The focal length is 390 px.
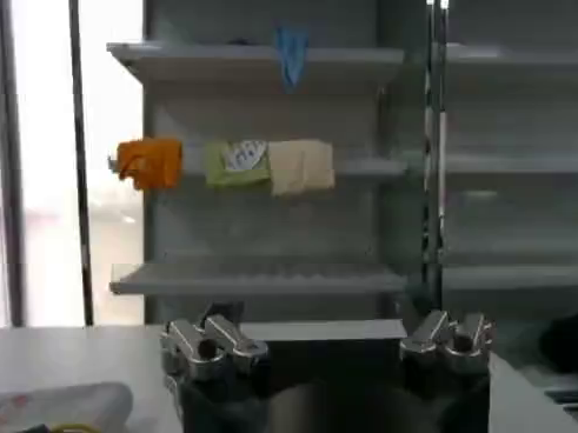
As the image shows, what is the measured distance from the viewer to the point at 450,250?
1518mm

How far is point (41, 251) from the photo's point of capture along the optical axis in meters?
1.783

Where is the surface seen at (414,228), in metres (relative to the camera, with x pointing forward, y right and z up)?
(1.132, 0.373, -0.036)

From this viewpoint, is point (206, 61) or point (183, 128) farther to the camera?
point (183, 128)

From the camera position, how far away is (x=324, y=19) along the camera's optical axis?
1519 millimetres

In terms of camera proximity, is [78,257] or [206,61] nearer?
[206,61]

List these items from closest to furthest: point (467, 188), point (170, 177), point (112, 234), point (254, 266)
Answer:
1. point (170, 177)
2. point (254, 266)
3. point (467, 188)
4. point (112, 234)

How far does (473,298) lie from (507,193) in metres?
0.443

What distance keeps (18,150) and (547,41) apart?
2276mm

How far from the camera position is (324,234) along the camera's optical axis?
152.5 cm

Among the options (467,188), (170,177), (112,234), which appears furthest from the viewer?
(112,234)

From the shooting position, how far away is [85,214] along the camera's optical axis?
107.6 cm

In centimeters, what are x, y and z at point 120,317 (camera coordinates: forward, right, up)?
(176.5, -74.5, -44.7)

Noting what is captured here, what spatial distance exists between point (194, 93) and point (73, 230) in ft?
2.721

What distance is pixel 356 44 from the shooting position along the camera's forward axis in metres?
1.520

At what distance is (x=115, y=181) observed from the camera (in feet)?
5.668

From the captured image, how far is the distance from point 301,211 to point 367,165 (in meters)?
0.421

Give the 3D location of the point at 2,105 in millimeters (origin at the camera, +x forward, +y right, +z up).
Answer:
(1749, -1227, 477)

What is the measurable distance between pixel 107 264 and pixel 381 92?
1.363 meters

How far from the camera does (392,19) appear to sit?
130.7 cm

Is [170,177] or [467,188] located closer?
[170,177]

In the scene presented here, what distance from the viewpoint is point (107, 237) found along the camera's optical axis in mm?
1750

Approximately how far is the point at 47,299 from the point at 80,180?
1.019 m
